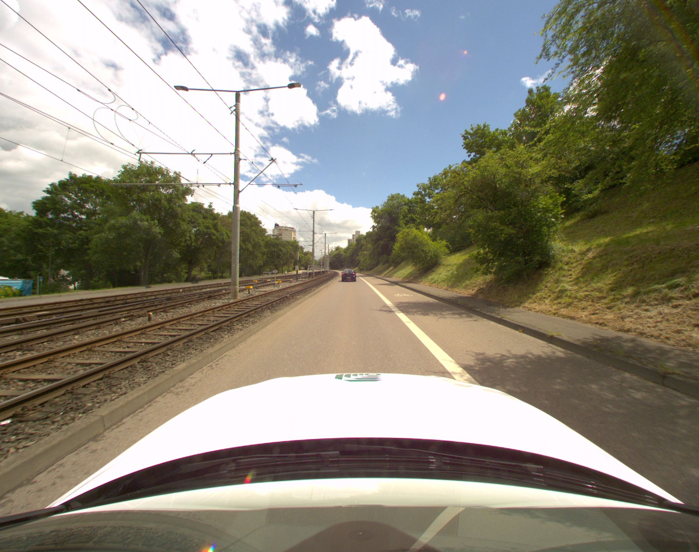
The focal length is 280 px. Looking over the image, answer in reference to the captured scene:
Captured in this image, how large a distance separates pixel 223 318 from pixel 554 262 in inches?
477

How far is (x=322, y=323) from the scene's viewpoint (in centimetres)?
792

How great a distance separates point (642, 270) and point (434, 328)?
5.55m

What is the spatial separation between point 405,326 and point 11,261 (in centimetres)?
7037

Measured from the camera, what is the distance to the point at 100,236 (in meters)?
21.6

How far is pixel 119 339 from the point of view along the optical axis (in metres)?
6.08

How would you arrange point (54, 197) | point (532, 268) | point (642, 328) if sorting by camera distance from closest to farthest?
point (642, 328), point (532, 268), point (54, 197)

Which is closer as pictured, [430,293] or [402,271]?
[430,293]

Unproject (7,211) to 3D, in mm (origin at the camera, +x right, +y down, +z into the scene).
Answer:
(-73327, -13715, 61364)

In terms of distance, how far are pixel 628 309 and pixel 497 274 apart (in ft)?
19.8

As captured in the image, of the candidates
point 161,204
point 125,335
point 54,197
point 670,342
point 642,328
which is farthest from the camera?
point 54,197

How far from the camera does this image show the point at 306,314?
961cm

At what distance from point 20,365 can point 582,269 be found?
532 inches

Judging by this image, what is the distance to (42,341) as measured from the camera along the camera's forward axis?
5.96 meters

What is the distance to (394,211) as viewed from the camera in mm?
54424

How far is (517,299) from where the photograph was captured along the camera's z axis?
992 centimetres

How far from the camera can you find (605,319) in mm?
6315

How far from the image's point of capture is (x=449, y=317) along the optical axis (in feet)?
28.6

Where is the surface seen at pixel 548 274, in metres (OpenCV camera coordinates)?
(7.30, -0.05, 10.26)

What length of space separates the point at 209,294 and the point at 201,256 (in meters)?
21.4

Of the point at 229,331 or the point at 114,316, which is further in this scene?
the point at 114,316

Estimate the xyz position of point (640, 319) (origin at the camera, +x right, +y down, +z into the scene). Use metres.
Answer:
(6.02, 0.89, 5.78)

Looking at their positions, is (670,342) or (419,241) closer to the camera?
(670,342)
